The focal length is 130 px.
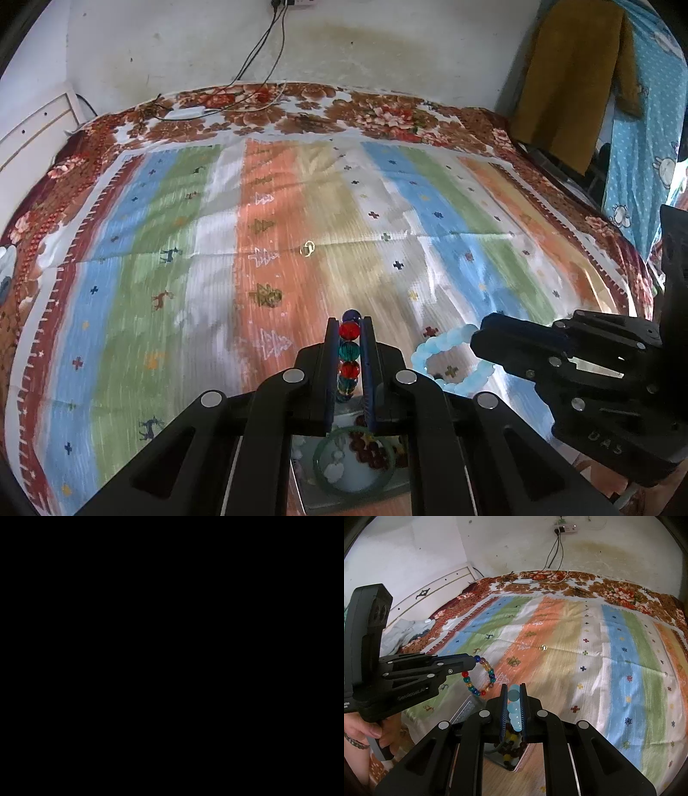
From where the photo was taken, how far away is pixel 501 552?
88.8 cm

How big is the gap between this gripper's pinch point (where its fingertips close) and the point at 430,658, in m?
0.112

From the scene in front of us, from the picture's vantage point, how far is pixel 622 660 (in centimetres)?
28.9

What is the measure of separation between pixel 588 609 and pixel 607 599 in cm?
21.8

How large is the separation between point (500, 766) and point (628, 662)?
0.411m

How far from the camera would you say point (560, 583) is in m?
0.755

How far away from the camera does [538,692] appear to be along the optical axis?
0.943 feet

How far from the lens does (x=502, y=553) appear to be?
89.2cm

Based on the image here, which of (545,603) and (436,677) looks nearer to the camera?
(436,677)

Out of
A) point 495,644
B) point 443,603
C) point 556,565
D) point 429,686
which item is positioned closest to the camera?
point 429,686

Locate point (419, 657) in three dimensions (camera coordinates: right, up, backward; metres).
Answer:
(-0.117, -0.001, -0.131)

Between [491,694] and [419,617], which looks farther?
[419,617]

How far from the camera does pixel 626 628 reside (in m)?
0.383

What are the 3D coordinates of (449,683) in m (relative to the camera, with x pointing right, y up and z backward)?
(-0.188, -0.075, -0.337)

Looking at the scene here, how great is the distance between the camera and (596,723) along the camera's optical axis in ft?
0.659

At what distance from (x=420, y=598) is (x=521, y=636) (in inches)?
34.63

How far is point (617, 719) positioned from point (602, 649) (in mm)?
212

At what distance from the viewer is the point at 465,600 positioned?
845 millimetres

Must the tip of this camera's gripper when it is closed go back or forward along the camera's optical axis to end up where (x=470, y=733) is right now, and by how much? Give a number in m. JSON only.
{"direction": "back", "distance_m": 0.072}

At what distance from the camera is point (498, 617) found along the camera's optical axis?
582 mm

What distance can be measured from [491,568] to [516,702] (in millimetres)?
1307

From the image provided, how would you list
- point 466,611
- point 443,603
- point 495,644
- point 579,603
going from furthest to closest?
point 443,603 > point 466,611 > point 579,603 > point 495,644

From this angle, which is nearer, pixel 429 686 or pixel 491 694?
pixel 429 686

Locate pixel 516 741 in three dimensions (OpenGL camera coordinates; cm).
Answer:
(0.2, -15.1, -20.3)

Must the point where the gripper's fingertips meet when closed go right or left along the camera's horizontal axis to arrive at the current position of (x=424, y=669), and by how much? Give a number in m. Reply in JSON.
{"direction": "left", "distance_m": 0.084}

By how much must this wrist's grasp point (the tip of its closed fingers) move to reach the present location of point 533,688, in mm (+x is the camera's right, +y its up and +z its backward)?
(40, -36, -168)

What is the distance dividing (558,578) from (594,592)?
11.72 inches
